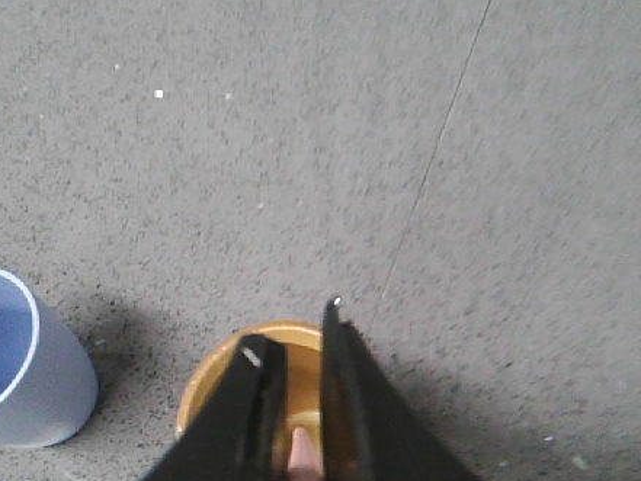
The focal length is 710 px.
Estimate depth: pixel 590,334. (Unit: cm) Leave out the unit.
41.2
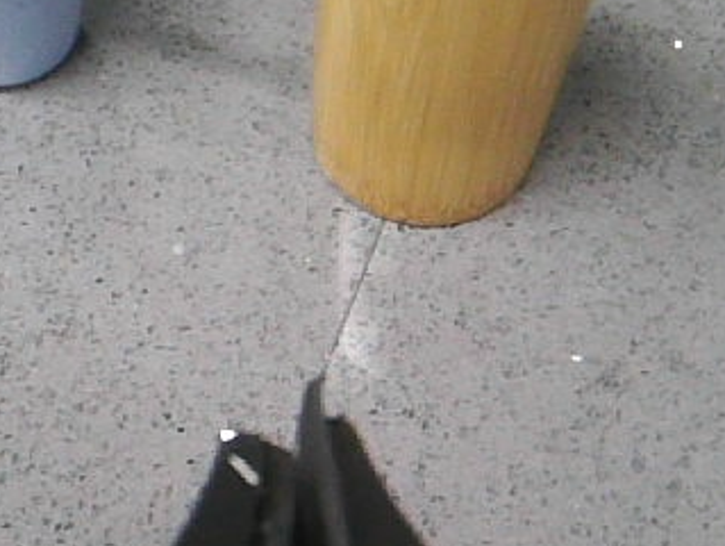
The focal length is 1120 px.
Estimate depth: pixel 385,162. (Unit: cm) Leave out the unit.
35.8
